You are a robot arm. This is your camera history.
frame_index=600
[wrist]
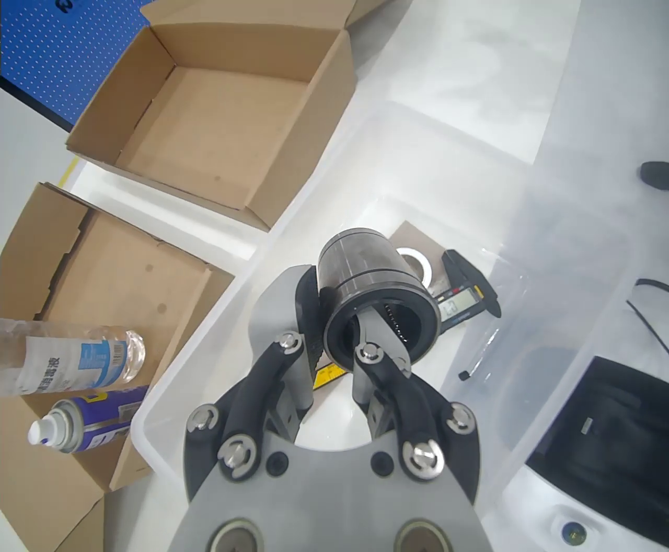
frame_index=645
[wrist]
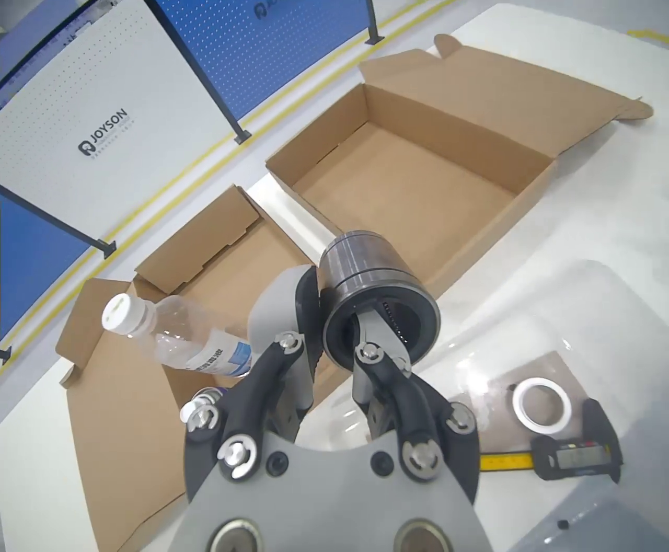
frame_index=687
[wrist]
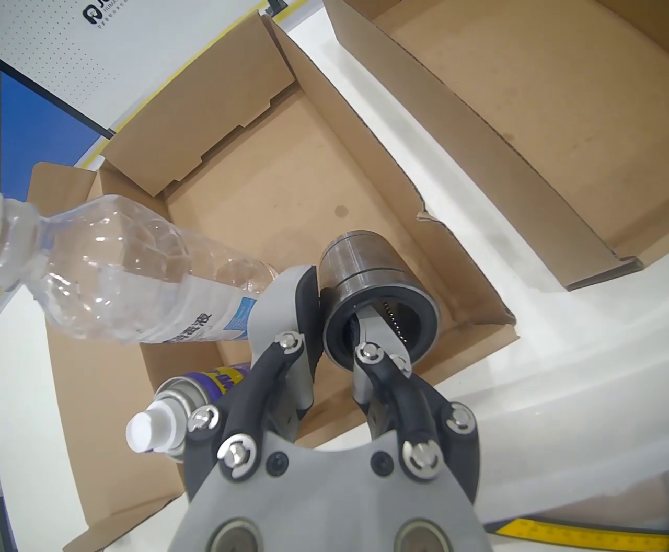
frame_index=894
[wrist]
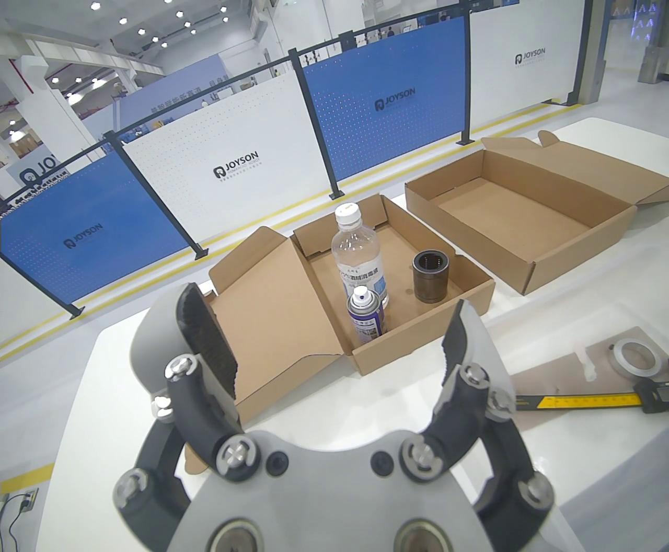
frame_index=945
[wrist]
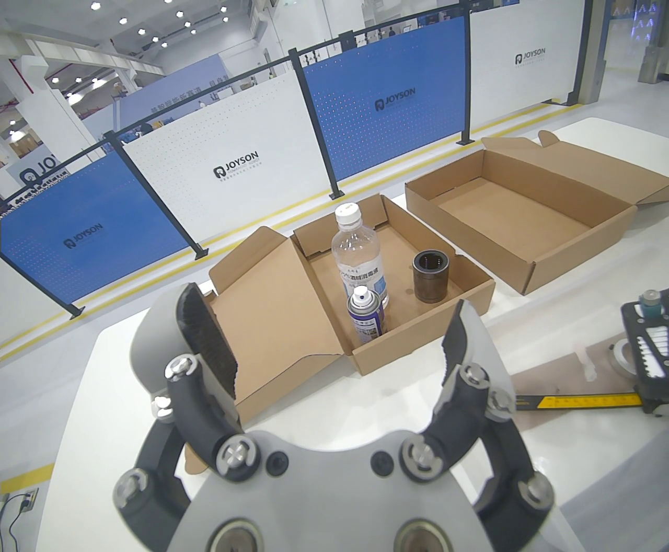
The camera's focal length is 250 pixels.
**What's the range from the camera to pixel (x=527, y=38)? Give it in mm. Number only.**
1974

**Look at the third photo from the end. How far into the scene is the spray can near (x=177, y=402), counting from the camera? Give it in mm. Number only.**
118

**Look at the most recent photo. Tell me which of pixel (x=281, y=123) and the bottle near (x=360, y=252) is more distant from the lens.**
pixel (x=281, y=123)

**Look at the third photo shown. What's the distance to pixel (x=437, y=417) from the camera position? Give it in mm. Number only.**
73

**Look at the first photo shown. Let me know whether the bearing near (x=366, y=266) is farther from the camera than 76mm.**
yes

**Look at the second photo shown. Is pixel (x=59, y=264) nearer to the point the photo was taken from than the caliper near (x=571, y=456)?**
no

